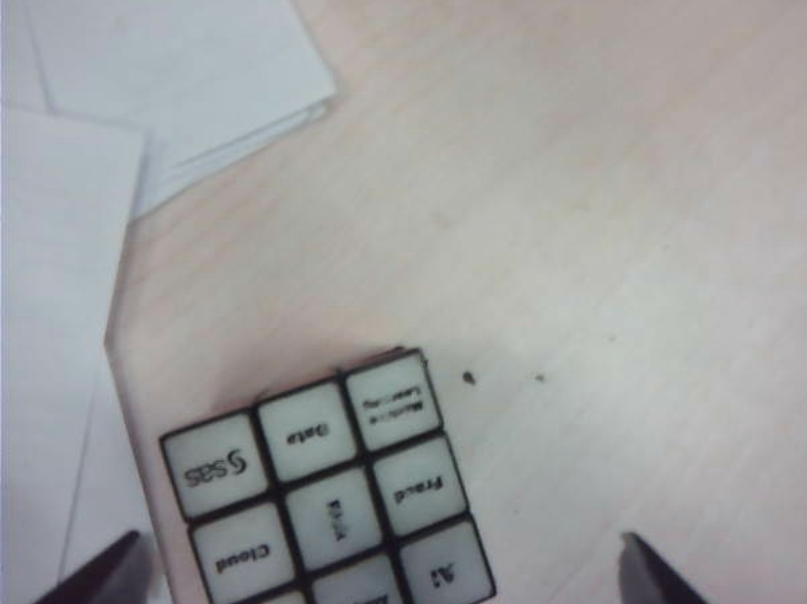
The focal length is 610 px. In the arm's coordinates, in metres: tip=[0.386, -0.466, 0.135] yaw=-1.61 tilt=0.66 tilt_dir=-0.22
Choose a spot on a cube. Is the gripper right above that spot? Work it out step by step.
Cube: at (375, 563)
Going straight down, the gripper lands at: (373, 496)
Gap right in the picture ~ 0.002 m
Gap up in the picture ~ -0.014 m
Picture right, in the arm's axes = (cos(yaw), sin(yaw)) = (cos(-1.61), sin(-1.61)) = (-0.039, -0.999)
Picture up, in the arm's axes = (-sin(yaw), cos(yaw)) = (0.999, -0.039)
Move = gap right * picture right + gap up * picture up = 0.002 * (-0.039, -0.999) + (-0.014) * (0.999, -0.039) = (-0.014, -0.001) m
Target = tip + move = (0.386, -0.466) + (-0.014, -0.001) = (0.372, -0.467) m
Length of the move = sqrt((-0.014)**2 + (-0.001)**2) = 0.014 m
Lined up (within 0.02 m)? 0.014 < 0.02, so yes
